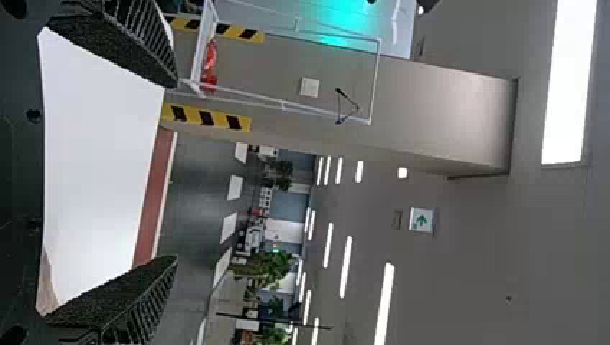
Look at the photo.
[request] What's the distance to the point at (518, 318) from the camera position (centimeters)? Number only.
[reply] 198.9
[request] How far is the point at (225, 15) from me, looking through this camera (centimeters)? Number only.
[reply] 216.4
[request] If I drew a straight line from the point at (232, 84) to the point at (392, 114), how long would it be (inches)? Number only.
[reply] 44.8
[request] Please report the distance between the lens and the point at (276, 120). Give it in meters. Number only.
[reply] 2.150
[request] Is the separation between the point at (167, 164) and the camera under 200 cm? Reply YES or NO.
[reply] NO.
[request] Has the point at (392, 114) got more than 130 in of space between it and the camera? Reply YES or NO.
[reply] NO.
